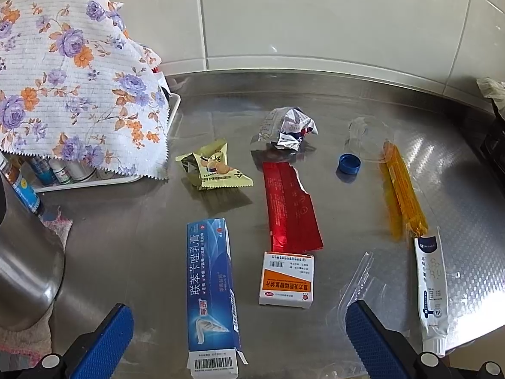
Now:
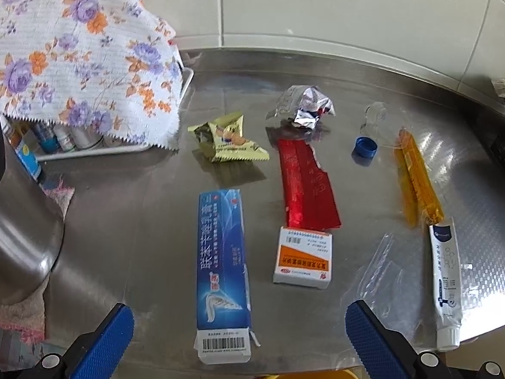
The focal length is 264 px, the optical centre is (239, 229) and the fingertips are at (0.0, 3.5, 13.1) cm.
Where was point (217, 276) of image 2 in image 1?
[205, 302]
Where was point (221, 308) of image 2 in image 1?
[210, 331]
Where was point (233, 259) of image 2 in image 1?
[219, 285]
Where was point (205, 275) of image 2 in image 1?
[194, 301]
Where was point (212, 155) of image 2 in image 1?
[199, 184]
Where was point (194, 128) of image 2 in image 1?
[181, 158]
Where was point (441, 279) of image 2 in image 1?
[426, 290]
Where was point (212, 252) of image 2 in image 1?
[200, 280]
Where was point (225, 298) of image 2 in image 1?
[213, 322]
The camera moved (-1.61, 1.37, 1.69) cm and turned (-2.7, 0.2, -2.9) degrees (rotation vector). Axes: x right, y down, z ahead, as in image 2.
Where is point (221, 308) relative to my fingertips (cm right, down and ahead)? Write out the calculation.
In image 1: (210, 331)
Lens distortion: too large to triangulate
Estimated depth ≈ 19.8 cm
Right of the camera ≈ -1.4 cm
Down from the camera ≈ 6.1 cm
Offset = (right, down, depth) - fingertips = (-1.4, 6.1, 19.8) - (0.0, 3.5, 13.1) = (-1.4, 2.6, 6.7) cm
Between the fingers? no
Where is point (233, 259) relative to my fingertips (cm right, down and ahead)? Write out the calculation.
In image 1: (219, 285)
Lens distortion: small
With the camera's turn undone = (219, 285) rotated by (2.7, -0.2, 2.9) degrees = (216, 271)
Shift in x = 216 - 233 = -17 px
Pixels from centre = 216 - 239 = -23 px
Depth = (focal length · move right - pixels from centre · move ahead) / shift = (264 · (-1.61) - (-23) · 1.69) / (-17) = (-425.04 - (-38.87)) / (-17) = -386.17 / (-17) = 22.7 cm
Right of the camera = (x - centre x) · depth / focal length = (233 - 239) · 22.7 / 264 = -0.5 cm
Down from the camera = (y - centre y) · depth / focal length = (259 - 229) · 22.7 / 264 = 2.6 cm
Offset = (right, down, depth) - fingertips = (-0.5, 2.6, 22.7) - (0.0, 3.5, 13.1) = (-0.5, -0.9, 9.6) cm
Between the fingers? no
